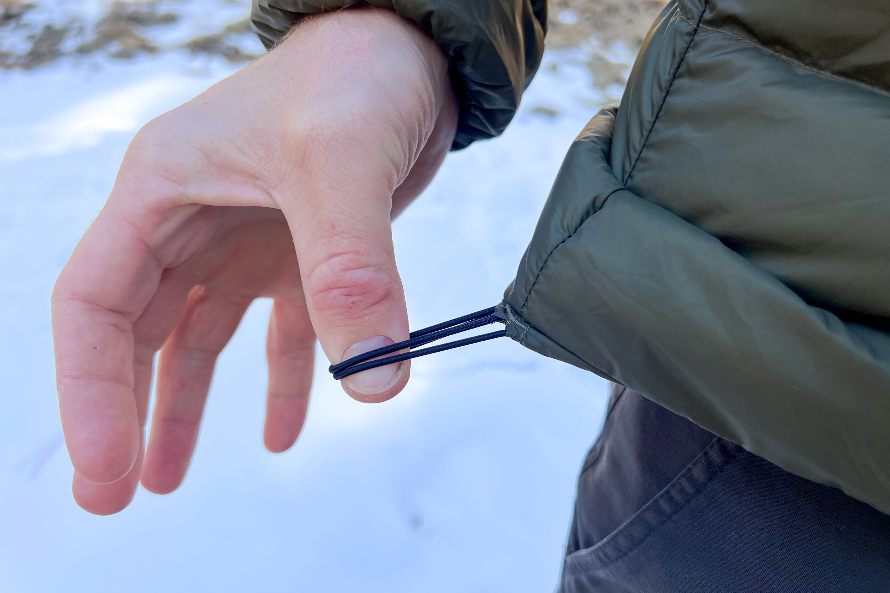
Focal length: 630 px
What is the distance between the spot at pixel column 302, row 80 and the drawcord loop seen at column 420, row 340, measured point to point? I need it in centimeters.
6.9 centimeters
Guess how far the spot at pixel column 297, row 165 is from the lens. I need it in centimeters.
14.1 centimeters
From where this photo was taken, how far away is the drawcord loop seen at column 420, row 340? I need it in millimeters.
144 millimeters
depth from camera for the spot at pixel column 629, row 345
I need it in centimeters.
12.7 centimeters
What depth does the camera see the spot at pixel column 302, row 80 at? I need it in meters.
0.150 meters
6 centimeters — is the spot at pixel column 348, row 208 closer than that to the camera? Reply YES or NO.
NO
